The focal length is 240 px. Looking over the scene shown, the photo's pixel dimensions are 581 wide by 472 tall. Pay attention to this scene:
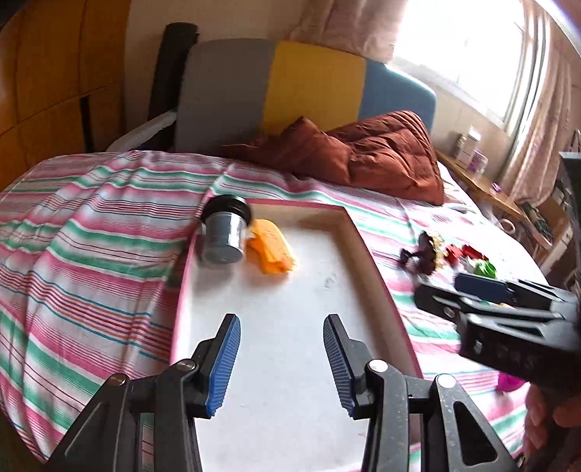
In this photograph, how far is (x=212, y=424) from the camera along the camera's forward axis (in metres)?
0.125

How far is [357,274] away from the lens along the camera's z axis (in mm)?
267

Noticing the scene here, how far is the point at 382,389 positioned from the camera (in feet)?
0.200

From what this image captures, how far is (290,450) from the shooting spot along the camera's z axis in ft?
0.387

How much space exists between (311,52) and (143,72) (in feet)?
3.021

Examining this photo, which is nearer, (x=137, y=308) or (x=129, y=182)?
(x=137, y=308)

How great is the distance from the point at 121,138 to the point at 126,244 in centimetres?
58.1

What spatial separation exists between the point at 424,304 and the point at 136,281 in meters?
0.263

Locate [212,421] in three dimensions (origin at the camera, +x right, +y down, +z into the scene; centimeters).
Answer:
(-5.5, 13.2, 12.6)

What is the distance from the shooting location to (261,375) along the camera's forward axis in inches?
6.44

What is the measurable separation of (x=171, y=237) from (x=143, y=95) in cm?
128.1

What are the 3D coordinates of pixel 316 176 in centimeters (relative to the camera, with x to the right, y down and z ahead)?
(5.0, -11.4, 44.2)

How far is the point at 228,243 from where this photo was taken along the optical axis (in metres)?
0.219

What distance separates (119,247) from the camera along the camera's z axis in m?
0.241

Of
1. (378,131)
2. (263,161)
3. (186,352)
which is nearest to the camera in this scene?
(186,352)

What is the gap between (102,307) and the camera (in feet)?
0.579

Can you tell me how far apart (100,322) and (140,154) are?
0.405 metres

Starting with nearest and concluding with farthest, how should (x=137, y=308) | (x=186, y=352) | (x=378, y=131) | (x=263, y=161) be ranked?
(x=186, y=352) → (x=137, y=308) → (x=263, y=161) → (x=378, y=131)

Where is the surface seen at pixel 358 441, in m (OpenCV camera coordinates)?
(0.055, 0.155, 0.126)

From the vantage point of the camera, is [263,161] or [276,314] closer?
[276,314]

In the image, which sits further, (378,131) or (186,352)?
(378,131)

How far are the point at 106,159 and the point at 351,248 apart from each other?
1.832ft

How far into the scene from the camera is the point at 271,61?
77.7cm
